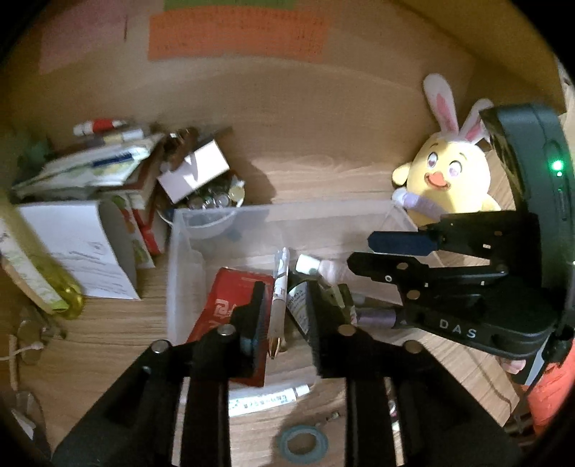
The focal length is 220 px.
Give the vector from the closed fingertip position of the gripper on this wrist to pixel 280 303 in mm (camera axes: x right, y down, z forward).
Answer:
(-6, 24, 45)

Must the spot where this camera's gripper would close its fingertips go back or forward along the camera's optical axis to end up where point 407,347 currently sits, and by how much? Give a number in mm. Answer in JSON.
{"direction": "back", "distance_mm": 64}

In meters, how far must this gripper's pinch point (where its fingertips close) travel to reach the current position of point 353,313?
0.10

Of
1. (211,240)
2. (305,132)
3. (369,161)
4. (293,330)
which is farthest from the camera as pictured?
(369,161)

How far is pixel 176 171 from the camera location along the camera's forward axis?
7.77 inches

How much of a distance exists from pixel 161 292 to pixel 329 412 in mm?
210

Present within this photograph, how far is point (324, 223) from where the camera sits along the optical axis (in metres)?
0.25

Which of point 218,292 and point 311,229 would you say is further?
point 311,229

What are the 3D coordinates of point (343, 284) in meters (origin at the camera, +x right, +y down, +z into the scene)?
(0.055, 0.051, 0.208)

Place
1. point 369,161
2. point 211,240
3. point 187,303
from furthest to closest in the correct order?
point 369,161 > point 211,240 > point 187,303

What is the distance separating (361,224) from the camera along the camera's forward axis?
0.891ft

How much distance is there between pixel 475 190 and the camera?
243mm

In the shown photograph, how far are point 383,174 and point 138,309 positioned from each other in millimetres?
435

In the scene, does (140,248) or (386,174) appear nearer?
(140,248)

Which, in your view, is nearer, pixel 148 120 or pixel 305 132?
pixel 148 120

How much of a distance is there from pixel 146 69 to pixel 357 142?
0.31 metres

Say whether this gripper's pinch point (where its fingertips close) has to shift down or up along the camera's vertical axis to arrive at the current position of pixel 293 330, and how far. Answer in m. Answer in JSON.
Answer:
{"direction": "down", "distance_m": 0.062}

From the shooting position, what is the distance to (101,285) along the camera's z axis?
0.564 ft

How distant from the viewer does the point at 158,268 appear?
22.9cm

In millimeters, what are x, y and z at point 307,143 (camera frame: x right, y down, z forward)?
(29, -128, 298)

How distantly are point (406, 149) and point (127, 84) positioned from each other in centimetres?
44.8

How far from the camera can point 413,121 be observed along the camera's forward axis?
0.994ft

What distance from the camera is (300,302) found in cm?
18.1

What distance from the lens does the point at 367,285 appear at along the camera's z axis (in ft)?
0.75

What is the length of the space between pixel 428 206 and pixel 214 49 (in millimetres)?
348

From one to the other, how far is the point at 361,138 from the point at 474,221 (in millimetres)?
241

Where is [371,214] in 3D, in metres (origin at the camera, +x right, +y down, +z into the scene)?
(0.104, -0.022, 0.262)
